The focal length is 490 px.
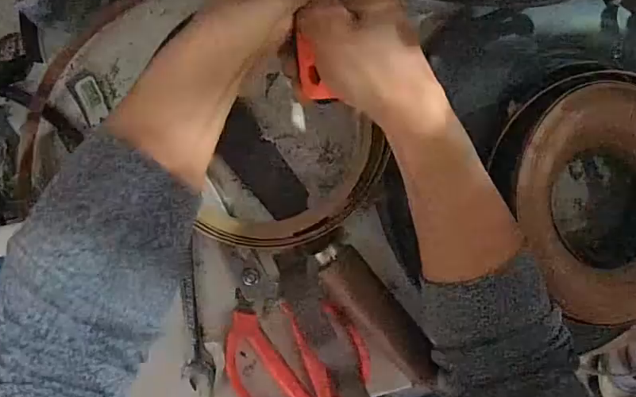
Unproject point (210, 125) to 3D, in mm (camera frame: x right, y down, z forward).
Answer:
(-48, -33, 217)

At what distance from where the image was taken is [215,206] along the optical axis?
0.347 metres

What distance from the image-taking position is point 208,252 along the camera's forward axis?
35.5 cm

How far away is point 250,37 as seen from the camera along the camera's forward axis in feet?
0.713

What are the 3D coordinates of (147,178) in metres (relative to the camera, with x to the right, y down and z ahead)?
(-0.071, -0.008, 0.196)

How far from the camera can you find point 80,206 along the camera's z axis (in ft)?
0.611

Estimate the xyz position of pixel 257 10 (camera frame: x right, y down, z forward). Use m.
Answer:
(-0.029, -0.088, 0.219)

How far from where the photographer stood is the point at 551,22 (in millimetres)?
332

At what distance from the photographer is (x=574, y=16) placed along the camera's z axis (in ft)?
1.101

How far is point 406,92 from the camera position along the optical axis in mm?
246

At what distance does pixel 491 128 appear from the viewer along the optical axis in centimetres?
33.1

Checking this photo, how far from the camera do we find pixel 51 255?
178 millimetres

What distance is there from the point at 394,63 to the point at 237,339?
9.18 inches
